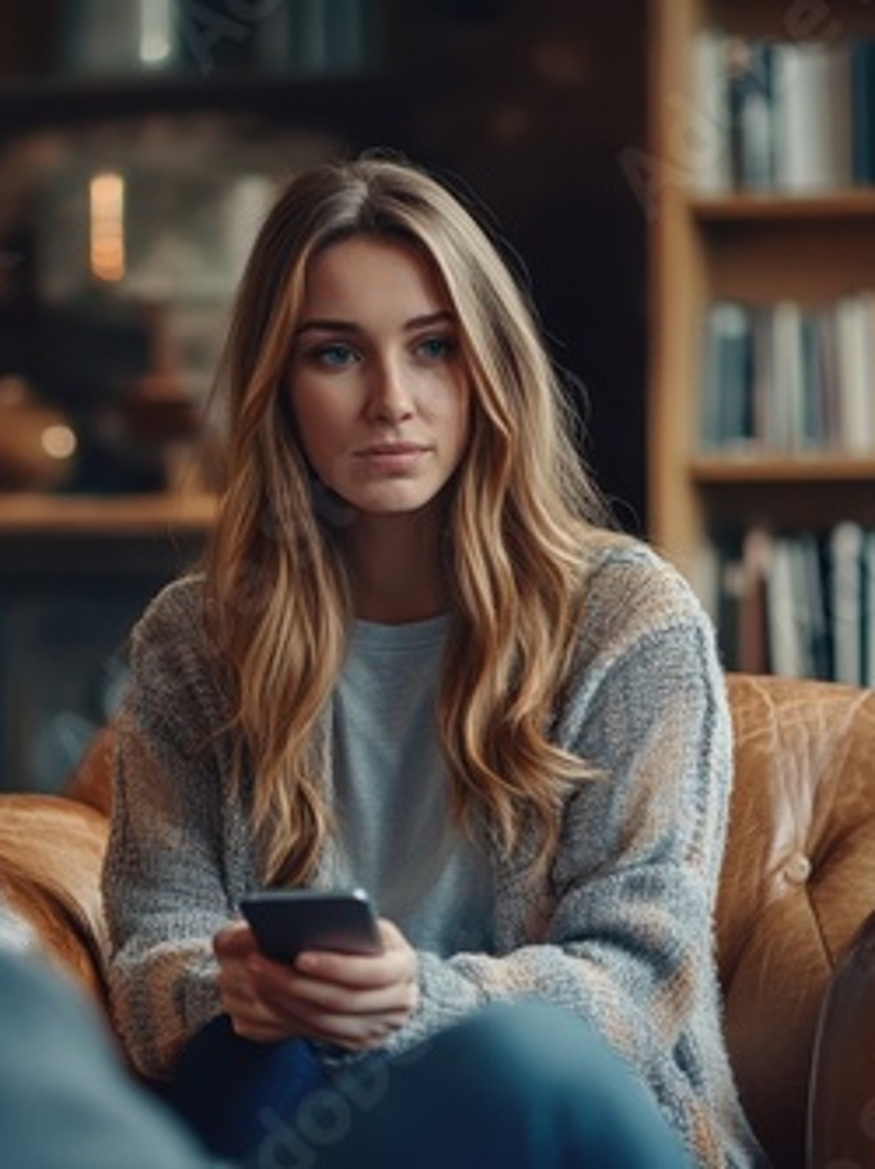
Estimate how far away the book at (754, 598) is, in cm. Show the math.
Edge pixels: (757, 523), (750, 674)
Actual span ≈ 20.6 cm
Span in pixels = √((757 - 750)² + (674 - 523)²) = 151 px
Focal length ≈ 2710 px
Depth = focal length · actual span / span in pixels = 2710 · 20.6 / 151 = 369.7 cm
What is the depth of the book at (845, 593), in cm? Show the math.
Edge pixels: (846, 521), (844, 683)
Actual span ≈ 22.0 cm
Span in pixels = √((846 - 844)² + (683 - 521)²) = 162 px
Depth = focal length · actual span / span in pixels = 2710 · 22.0 / 162 = 368.0 cm
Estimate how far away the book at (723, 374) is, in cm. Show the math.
Edge pixels: (727, 302), (727, 446)
Actual span ≈ 19.8 cm
Span in pixels = 446 - 302 = 144 px
Depth = focal length · actual span / span in pixels = 2710 · 19.8 / 144 = 372.6 cm
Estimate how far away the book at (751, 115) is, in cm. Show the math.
Edge pixels: (749, 41), (753, 191)
Actual span ≈ 20.4 cm
Span in pixels = √((753 - 749)² + (191 - 41)²) = 150 px
Depth = focal length · actual span / span in pixels = 2710 · 20.4 / 150 = 368.6 cm
